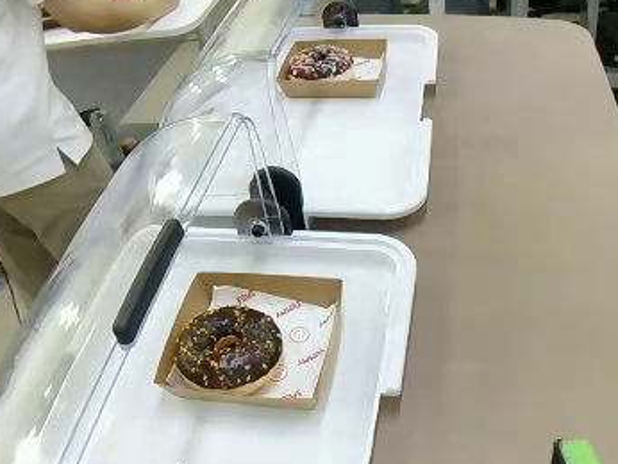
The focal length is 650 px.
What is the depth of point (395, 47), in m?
0.935
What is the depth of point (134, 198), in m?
0.491
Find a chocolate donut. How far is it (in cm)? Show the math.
Pixel: (229, 352)
Endpoints: (177, 342), (282, 355)
Apparent span = √((282 - 177)² + (355 - 342)²) = 106 px
Actual span ≈ 9.2 cm
Distance = focal length × actual span / apparent span = 650 × 9.2 / 106 = 56.4 cm
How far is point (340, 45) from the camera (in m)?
0.931
